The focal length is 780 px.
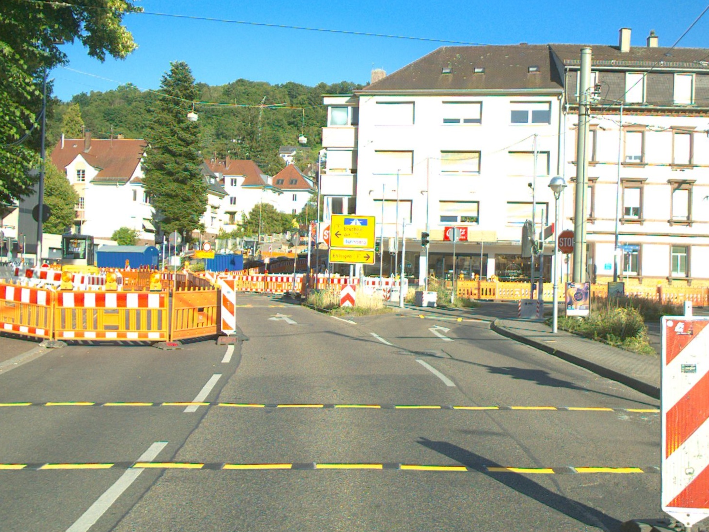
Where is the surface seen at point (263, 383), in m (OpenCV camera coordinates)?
(-1.23, 1.52, 10.60)

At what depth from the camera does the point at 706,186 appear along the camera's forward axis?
4702 centimetres

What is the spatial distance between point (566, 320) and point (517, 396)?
12166 mm

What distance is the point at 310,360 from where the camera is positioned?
522 inches

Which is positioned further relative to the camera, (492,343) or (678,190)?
(678,190)

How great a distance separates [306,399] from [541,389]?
3210 millimetres

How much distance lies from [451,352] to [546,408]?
19.3ft

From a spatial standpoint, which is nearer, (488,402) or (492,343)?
(488,402)

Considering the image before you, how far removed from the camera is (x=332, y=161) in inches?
2014

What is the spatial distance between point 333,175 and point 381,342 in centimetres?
3492

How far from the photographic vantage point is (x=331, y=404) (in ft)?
29.0

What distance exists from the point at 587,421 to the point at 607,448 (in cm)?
139

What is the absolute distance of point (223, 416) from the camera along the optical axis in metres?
8.17

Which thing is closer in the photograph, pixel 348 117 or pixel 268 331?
pixel 268 331

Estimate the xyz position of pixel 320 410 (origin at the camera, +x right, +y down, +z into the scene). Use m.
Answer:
(-0.37, 1.52, 8.62)

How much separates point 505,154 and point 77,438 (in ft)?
142

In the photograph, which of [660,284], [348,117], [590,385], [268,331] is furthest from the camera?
[348,117]

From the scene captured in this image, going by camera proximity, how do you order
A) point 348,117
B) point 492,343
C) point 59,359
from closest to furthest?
point 59,359 → point 492,343 → point 348,117

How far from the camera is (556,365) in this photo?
1312 cm

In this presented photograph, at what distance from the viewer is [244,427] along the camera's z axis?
771 centimetres

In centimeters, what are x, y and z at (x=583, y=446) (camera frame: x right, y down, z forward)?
(204, 154, 689)

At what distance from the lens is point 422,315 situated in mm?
26688

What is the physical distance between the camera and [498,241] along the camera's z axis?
46.7 metres
